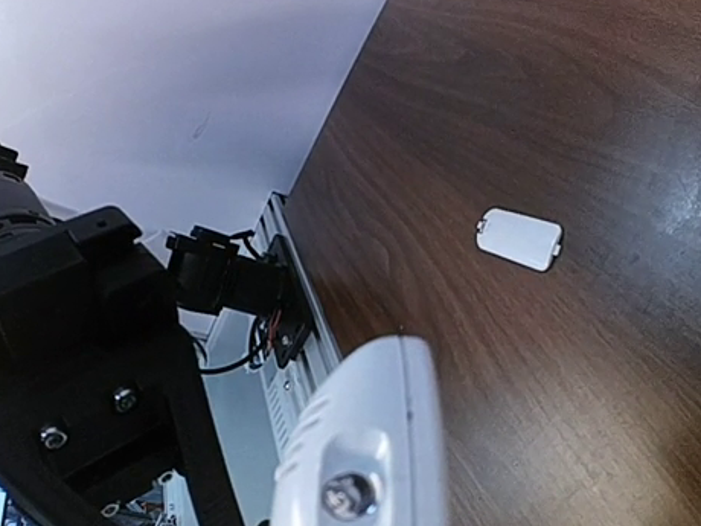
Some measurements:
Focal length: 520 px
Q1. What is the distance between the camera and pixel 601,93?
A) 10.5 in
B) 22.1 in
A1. A

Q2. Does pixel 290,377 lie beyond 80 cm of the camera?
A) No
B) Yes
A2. A

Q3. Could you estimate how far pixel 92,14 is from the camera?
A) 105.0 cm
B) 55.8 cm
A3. B

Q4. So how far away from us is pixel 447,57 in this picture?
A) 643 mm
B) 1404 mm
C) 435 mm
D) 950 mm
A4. C

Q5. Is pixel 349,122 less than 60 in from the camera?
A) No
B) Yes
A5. B

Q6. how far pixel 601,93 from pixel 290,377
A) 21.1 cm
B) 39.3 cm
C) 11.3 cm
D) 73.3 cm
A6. B

